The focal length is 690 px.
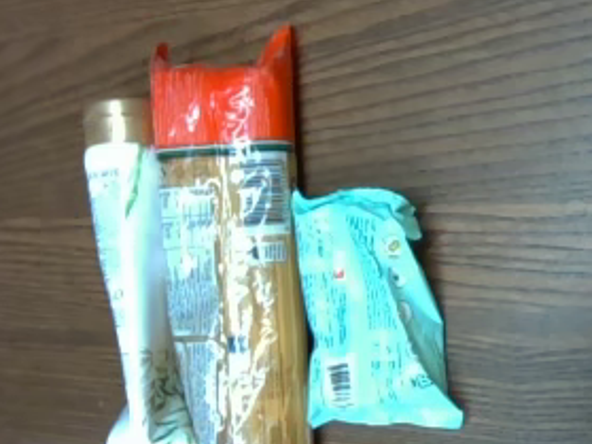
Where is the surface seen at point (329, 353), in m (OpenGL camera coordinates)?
(0.019, -0.069, -0.363)

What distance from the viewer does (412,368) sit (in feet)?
1.115

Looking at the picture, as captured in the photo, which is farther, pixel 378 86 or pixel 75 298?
pixel 75 298

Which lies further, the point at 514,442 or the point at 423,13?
the point at 423,13

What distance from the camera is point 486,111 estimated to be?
0.351m

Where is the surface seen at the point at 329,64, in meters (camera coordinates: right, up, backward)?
(0.021, 0.088, -0.397)

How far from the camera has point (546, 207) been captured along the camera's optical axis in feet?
1.094

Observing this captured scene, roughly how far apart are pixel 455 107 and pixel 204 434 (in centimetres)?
21.9

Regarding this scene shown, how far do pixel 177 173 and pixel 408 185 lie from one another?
12.4 cm

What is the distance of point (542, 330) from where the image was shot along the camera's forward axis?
332 millimetres

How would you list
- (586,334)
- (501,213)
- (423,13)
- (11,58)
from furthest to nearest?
(11,58), (423,13), (501,213), (586,334)

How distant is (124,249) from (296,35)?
6.03 inches

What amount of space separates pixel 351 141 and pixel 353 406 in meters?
0.145

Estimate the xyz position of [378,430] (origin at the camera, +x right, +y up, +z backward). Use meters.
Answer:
(0.046, -0.115, -0.374)

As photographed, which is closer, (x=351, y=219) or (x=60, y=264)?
(x=351, y=219)

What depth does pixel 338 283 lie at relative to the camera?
359 mm

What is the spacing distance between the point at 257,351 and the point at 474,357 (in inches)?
4.51

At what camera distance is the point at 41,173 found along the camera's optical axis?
499 millimetres

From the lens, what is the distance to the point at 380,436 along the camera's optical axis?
37.4 cm

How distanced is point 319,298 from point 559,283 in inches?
4.91

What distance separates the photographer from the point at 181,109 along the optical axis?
15.31 inches

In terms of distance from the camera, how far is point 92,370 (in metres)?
0.474

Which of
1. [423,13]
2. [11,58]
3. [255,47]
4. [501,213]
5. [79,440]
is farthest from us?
[11,58]
